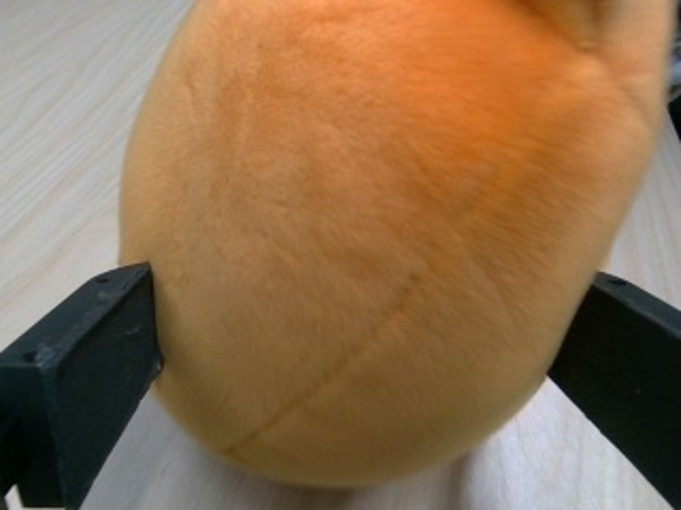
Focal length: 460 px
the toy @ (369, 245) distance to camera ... 6.9 cm
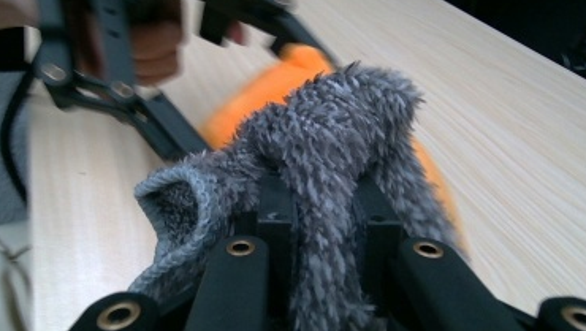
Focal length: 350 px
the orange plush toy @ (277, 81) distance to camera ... 13.7 cm
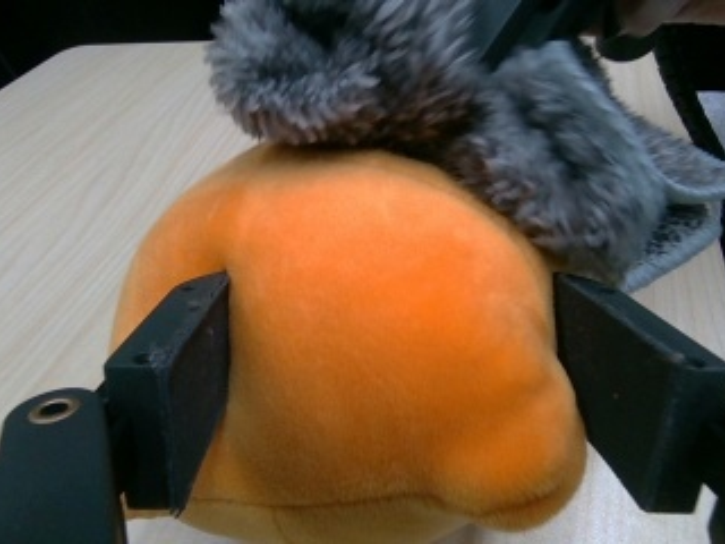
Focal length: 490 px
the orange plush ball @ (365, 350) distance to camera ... 8.1 cm
